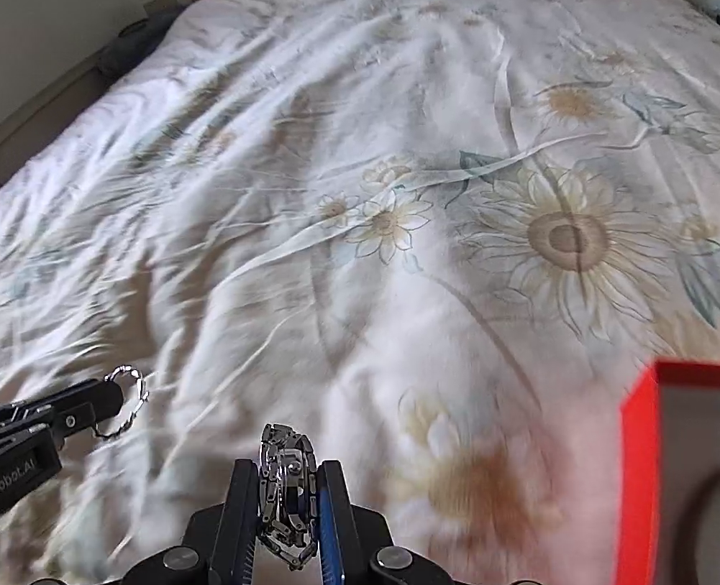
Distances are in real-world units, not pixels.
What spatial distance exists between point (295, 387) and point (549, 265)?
15.4cm

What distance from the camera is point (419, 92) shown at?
0.42 metres

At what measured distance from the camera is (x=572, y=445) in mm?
169

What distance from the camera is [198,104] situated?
565 mm

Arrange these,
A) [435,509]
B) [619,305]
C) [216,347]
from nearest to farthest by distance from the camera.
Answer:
[435,509]
[619,305]
[216,347]

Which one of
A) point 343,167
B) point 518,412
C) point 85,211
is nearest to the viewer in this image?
point 518,412

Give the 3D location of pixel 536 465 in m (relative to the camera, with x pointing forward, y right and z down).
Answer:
(0.167, 0.077, 0.069)

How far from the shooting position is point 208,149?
0.45m

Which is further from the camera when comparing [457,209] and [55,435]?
[457,209]

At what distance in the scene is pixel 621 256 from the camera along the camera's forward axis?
223mm

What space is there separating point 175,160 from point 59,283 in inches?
7.64

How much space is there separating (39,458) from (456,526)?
156 mm

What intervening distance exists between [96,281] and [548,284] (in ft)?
1.08

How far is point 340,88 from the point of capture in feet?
1.48

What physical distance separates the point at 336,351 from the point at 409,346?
40mm

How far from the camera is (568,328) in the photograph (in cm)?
20.4

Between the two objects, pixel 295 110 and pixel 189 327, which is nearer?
pixel 189 327

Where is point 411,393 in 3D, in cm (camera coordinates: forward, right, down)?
(19.9, 2.4, 4.5)

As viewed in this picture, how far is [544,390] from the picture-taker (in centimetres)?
18.6

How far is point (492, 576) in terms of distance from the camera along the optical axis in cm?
14.1

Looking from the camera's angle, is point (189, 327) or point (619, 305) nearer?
point (619, 305)

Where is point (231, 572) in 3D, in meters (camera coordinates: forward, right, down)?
(0.063, -0.021, 0.048)

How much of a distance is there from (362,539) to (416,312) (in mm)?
158
